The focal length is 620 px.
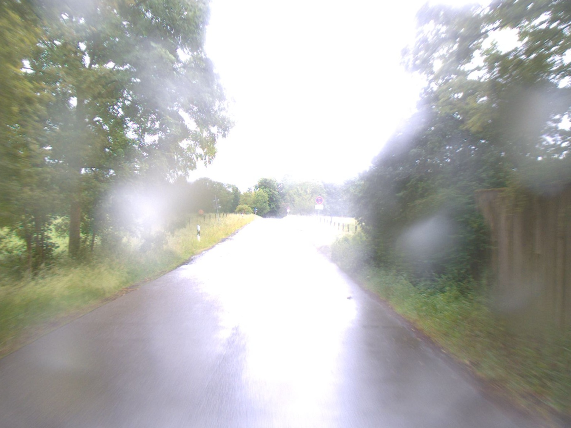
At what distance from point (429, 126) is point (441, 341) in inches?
276

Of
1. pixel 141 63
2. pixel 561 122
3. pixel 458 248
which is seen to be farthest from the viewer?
pixel 141 63

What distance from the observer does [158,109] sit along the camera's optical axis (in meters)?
17.6

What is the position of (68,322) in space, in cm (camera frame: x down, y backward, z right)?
(151, -905, -319)

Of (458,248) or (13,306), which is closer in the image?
(13,306)

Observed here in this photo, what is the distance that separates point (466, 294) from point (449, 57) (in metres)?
4.34

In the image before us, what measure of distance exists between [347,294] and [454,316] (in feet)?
11.9

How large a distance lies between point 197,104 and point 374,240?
20.4 ft

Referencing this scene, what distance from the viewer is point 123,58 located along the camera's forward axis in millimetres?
15697

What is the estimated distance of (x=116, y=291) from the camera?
12.2 m

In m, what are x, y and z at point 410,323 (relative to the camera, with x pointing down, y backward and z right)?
(1.52, -8.97, 1.81)

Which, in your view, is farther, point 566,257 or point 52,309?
point 52,309

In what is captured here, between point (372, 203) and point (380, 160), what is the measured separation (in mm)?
934

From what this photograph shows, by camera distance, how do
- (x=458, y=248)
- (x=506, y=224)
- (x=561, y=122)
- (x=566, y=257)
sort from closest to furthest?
(x=566, y=257), (x=506, y=224), (x=458, y=248), (x=561, y=122)

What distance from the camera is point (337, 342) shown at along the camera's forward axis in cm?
750

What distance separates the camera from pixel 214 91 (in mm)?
17967

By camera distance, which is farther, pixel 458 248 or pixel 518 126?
pixel 518 126

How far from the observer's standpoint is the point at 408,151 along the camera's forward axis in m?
13.2

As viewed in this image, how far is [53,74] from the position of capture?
13732 mm

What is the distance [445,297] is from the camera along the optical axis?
985 centimetres

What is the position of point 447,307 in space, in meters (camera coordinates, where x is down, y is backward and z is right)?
(1.28, -8.86, 2.33)

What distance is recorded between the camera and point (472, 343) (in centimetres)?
728

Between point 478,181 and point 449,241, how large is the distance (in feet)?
5.50
